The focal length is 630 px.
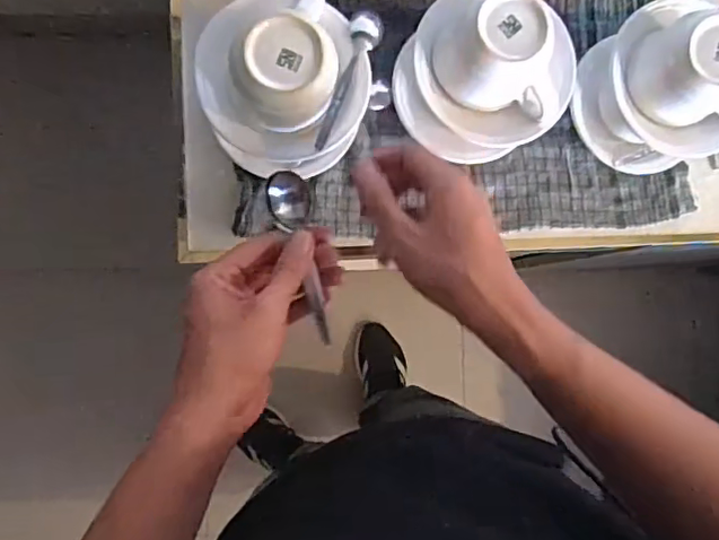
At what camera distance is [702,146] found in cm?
58.6

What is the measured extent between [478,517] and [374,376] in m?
0.989

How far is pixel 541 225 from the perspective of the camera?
632mm

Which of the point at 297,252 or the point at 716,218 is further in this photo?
the point at 716,218

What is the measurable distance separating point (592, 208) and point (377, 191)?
0.298m

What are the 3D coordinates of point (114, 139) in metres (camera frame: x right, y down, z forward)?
(-0.607, -0.323, 1.570)

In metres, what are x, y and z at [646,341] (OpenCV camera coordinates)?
(0.770, 0.193, 1.702)

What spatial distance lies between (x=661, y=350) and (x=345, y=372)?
86.4cm

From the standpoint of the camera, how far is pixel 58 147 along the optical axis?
5.214 feet

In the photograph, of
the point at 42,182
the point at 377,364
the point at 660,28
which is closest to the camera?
the point at 660,28

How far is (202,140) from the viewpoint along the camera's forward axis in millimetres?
594

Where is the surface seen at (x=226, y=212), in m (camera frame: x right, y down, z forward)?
(-0.127, -0.054, 0.602)

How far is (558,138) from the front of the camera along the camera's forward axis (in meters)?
0.636

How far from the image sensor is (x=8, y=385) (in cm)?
161.8

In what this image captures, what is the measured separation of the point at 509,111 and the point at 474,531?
342mm

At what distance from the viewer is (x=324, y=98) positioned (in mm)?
490

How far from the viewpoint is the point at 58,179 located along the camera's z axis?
161.8cm

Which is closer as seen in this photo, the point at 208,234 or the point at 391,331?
the point at 208,234

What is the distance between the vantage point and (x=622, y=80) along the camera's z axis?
0.559 meters

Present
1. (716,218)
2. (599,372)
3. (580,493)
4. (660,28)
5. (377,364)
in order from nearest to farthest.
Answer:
(599,372), (580,493), (660,28), (716,218), (377,364)

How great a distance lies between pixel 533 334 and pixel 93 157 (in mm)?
1485

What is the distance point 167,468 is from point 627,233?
1.614 ft

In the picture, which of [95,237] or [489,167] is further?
[95,237]
